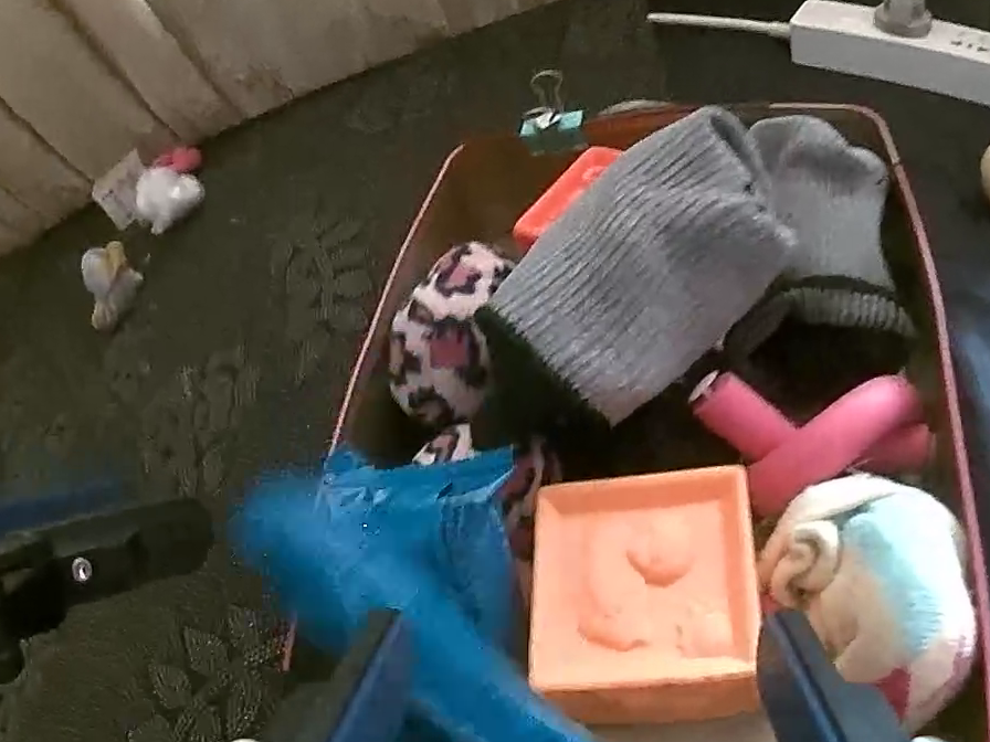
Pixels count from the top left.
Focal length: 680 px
**Would the white power strip lead if the grey sock seen at (650, 267) and the white power strip got reeled in toward the camera together?**
no

**If a grayscale depth render shows close things white and distant things black, which would be blacker, the white power strip or the grey sock seen at (650, 267)?**
the white power strip

**For someone opposite the camera, to bring the white power strip closer to the grey sock seen at (650, 267), should I say move it to your left or right?**
right

**If tape were laid horizontally from the left edge of the picture, which would it reach only using more tape, the grey sock seen at (650, 267) or the white power strip?**
the white power strip

**If objects in the photo were listed from top to bottom, which of the white power strip or the grey sock seen at (650, 267) would come later?**
the grey sock

**Would a line sliding down from the top of the photo reach the grey sock seen at (650, 267) before the white power strip?**
no

